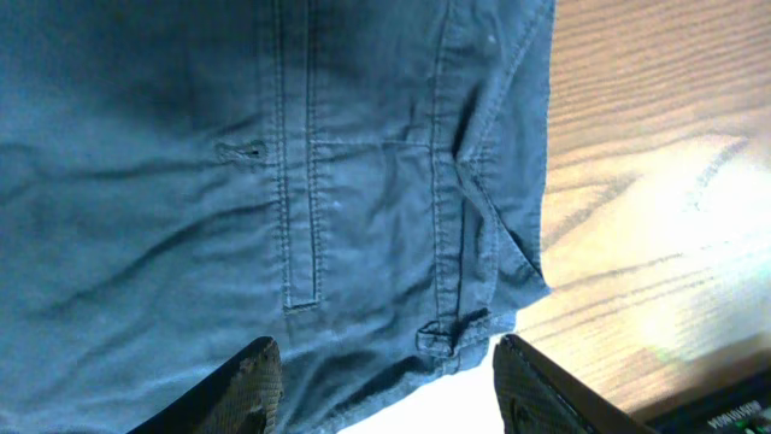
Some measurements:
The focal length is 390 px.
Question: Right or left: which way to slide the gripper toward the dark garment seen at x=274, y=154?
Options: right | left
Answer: left

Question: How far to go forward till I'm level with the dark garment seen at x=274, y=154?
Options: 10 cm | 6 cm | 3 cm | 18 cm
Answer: 10 cm

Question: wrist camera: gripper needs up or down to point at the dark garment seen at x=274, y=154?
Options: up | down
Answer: up

